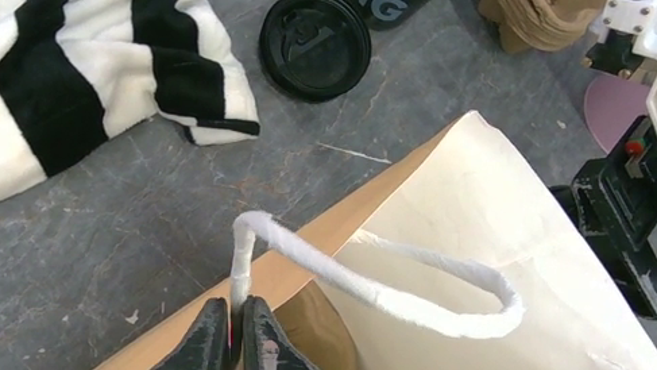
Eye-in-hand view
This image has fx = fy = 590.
(1) Estimate the distance between the fingertips and the bag at pixel (x=498, y=236). (in m) Use a full sentence.
Solution: Right now, the bag at pixel (x=498, y=236) is 0.100 meters from the gripper tips.
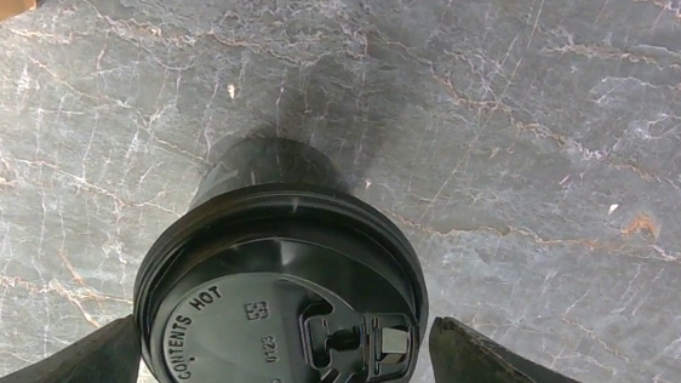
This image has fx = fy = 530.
(2) Estimate the distance between the fingertips and the lid. (in m) Use a full sentence.
Solution: Right now, the lid is 0.008 meters from the gripper tips.
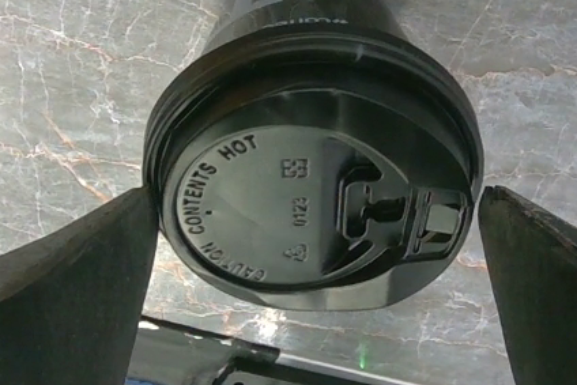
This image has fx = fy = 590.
(3) Estimate the distance between the fingertips and the takeout coffee. (in m) Use a full sentence.
Solution: Right now, the takeout coffee is 0.020 meters from the gripper tips.
